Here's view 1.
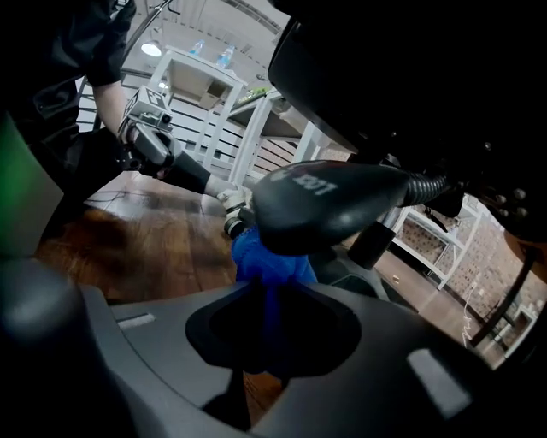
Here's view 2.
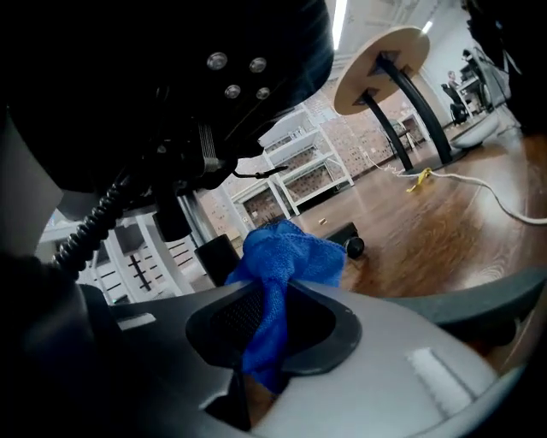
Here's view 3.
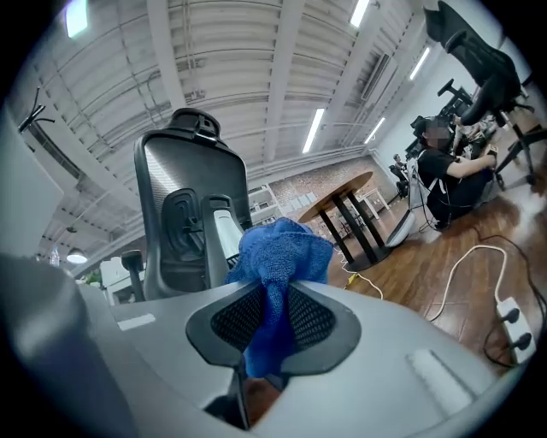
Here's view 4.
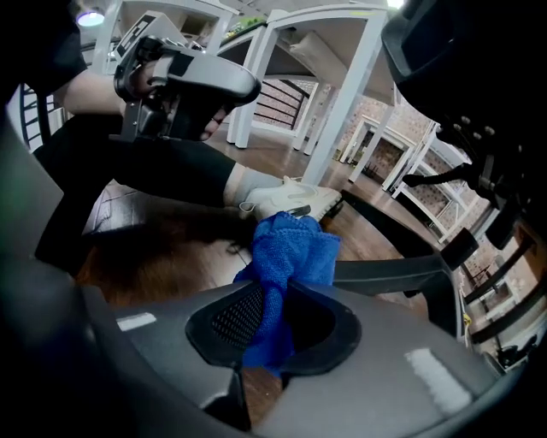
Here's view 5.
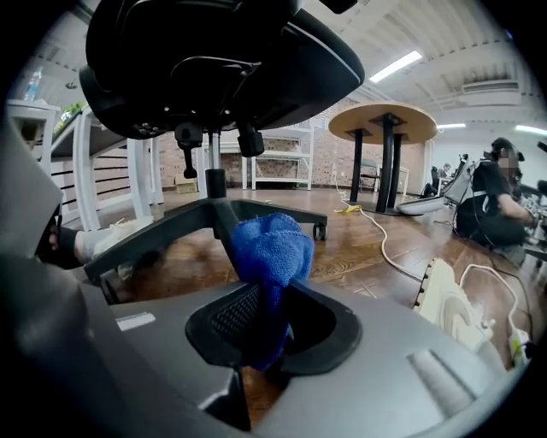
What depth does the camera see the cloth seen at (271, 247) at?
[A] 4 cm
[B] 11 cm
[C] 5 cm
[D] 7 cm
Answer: [B]
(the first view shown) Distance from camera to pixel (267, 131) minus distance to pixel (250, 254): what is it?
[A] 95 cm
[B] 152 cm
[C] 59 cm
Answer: [B]
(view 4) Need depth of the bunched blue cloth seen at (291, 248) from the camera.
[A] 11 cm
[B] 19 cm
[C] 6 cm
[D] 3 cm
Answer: [A]
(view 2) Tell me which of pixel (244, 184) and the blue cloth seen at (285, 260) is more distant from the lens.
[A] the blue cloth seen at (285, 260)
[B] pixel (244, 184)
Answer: [B]
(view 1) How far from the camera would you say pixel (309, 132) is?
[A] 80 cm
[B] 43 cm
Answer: [B]
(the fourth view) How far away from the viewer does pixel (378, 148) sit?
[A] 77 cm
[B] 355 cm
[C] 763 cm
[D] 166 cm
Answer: [D]
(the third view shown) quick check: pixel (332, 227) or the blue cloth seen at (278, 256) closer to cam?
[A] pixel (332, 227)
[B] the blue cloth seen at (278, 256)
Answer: [B]
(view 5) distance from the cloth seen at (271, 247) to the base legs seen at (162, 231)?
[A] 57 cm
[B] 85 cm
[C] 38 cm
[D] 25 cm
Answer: [D]
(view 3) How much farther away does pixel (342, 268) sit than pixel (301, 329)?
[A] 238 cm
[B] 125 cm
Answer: [B]
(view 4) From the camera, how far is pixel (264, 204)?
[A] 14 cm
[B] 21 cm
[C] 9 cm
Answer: [B]
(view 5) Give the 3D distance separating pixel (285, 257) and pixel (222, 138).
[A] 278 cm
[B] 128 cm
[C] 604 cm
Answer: [A]
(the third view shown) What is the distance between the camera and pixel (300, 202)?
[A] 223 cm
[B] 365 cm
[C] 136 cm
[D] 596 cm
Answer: [B]
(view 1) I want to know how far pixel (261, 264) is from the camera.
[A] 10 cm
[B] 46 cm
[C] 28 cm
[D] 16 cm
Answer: [A]
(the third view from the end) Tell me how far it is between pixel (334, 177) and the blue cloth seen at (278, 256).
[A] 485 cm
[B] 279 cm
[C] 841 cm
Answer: [A]
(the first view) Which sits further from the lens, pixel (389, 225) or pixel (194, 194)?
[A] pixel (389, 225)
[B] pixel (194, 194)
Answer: [B]
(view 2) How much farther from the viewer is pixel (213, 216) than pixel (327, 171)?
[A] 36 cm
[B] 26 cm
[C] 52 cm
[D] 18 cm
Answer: [A]
